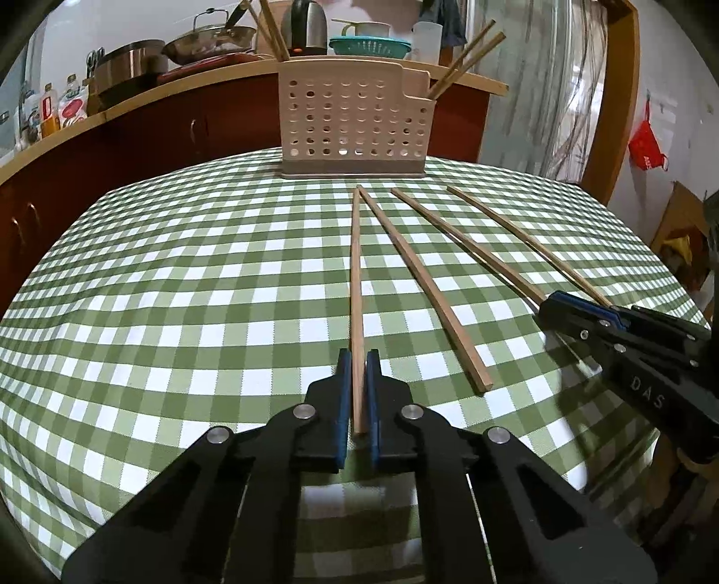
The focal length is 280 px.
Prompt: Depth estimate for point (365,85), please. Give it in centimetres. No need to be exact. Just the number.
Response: 24

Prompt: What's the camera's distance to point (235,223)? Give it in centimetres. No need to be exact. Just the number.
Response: 23

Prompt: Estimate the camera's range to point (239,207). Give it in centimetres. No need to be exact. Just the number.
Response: 25

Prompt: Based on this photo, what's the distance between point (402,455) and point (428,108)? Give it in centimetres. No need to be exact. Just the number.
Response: 34

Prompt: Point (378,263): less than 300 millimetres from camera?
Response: yes

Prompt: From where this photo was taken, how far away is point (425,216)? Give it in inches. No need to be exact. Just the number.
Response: 10

